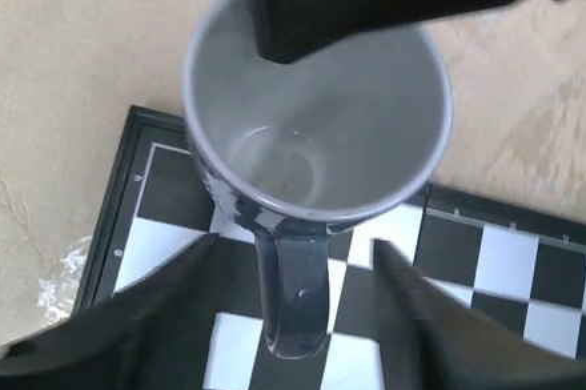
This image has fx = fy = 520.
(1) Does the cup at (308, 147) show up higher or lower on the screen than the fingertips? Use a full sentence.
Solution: In the frame, the cup at (308, 147) appears higher than the fingertips.
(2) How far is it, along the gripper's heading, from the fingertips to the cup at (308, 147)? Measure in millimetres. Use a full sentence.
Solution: The along-axis distance from the fingertips to the cup at (308, 147) works out to 56 millimetres.
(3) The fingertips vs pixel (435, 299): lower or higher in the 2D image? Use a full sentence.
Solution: In the 2D image, the fingertips appear higher than pixel (435, 299).
